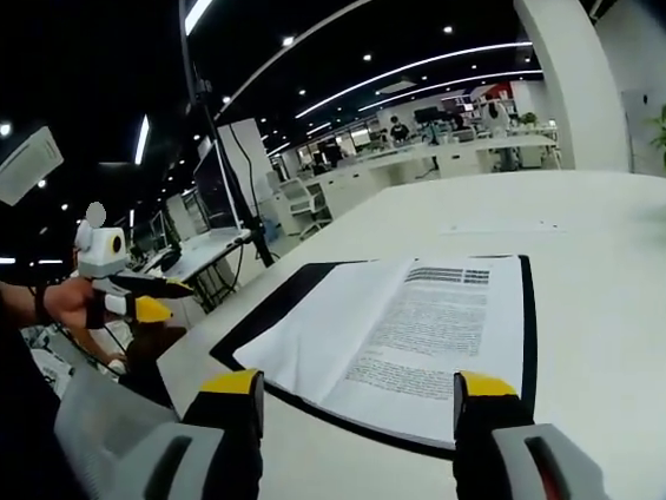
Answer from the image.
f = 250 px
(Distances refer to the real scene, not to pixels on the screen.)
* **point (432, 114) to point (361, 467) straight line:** 605 centimeters
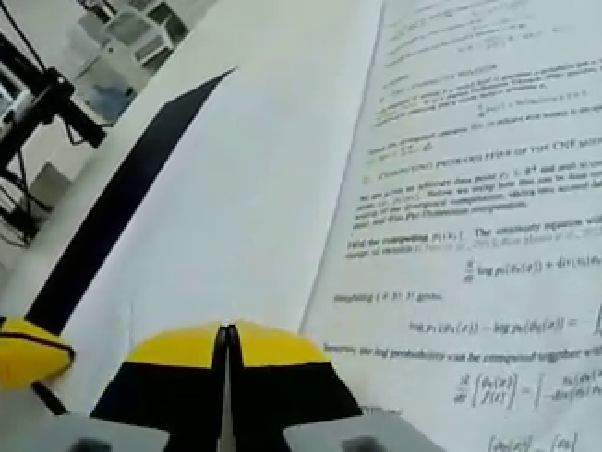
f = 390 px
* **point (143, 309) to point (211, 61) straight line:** 34 centimeters
